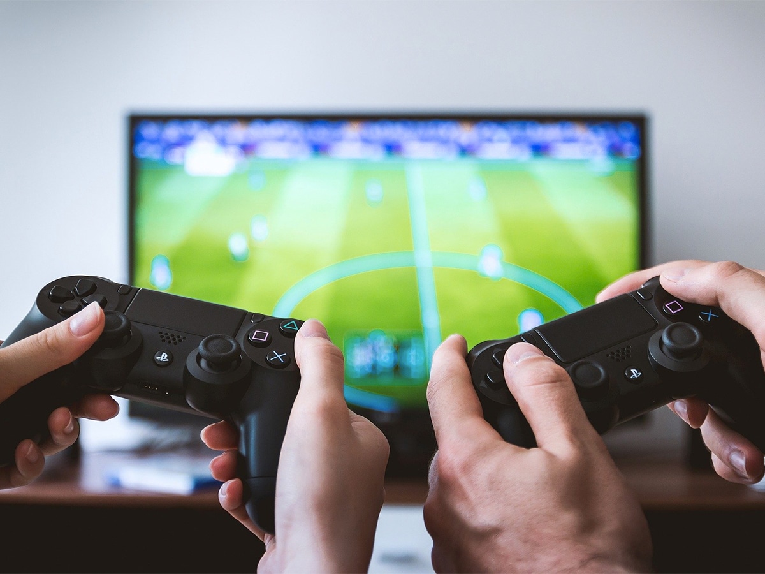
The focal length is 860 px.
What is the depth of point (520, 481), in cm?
32.9
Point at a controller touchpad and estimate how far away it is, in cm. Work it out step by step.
Position in the image: (596, 328)
Endpoints: (546, 342), (648, 313)
Size in the image = sqrt((648 - 546)**2 + (342 - 313)**2) = 106 px
Physical size ~ 4.9 cm
Distance = focal length * physical size / size in the image = 860 * 4.9 / 106 = 39.8 cm
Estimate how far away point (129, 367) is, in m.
0.379
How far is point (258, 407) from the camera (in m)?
0.368
